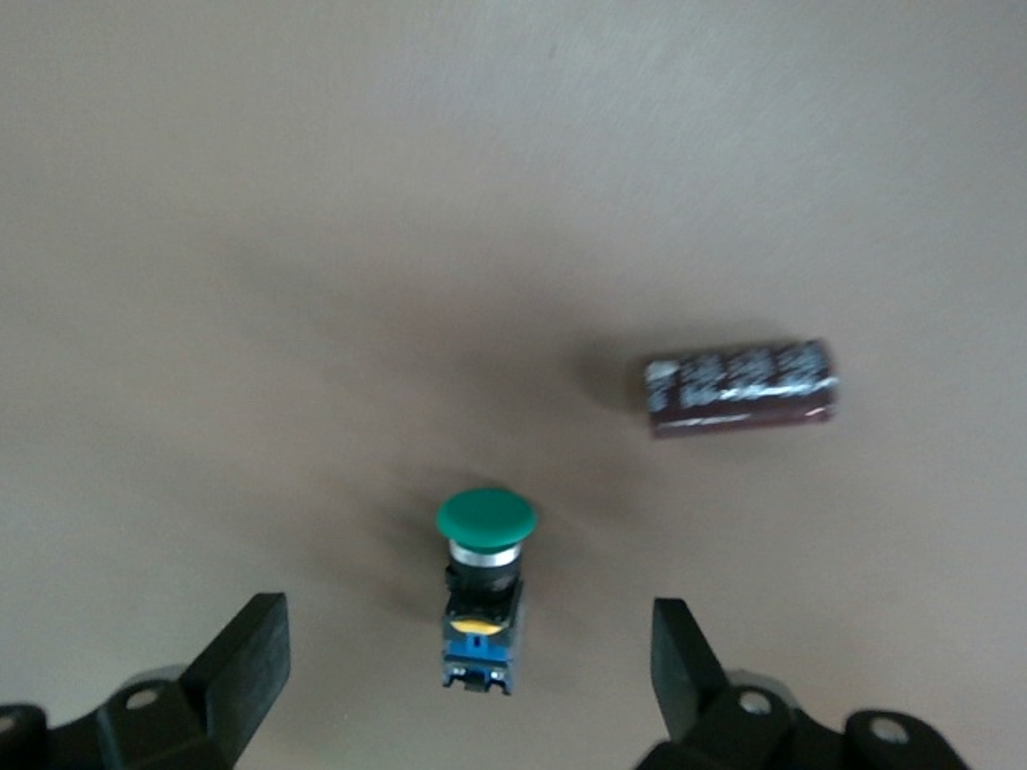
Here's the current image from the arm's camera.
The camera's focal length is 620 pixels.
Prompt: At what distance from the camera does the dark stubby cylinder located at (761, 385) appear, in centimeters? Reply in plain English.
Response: The dark stubby cylinder located at (761, 385) lies at roughly 20.7 centimeters from the camera.

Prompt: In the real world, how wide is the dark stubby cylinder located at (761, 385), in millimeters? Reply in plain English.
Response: To fit around the dark stubby cylinder located at (761, 385), the fingers should spread 27 millimeters.

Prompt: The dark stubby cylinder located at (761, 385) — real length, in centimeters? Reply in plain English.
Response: Taking its longest dimension, the dark stubby cylinder located at (761, 385) measures about 6.2 centimeters.

